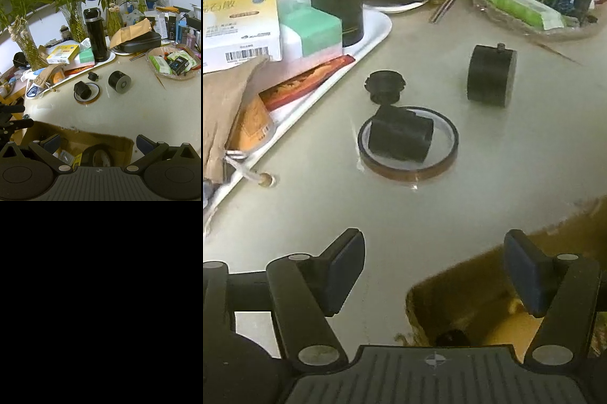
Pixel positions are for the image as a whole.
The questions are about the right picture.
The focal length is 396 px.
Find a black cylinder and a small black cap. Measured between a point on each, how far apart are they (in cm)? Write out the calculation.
Black cylinder: at (492, 75), depth: about 36.1 cm
Small black cap: at (385, 86), depth: about 37.7 cm
Gap across the image: about 10.1 cm
Depth gap = 37.7 - 36.1 = 1.6 cm
Distance = sqrt(gap across the image^2 + depth gap^2) = sqrt(10.1^2 + 1.6^2) = 10.2 cm
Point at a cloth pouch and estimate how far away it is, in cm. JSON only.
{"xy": [210, 118], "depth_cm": 27.0}
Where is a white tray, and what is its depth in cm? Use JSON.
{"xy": [380, 27], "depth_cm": 48.6}
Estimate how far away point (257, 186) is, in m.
0.32
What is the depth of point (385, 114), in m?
0.33
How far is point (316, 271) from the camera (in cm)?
10.1
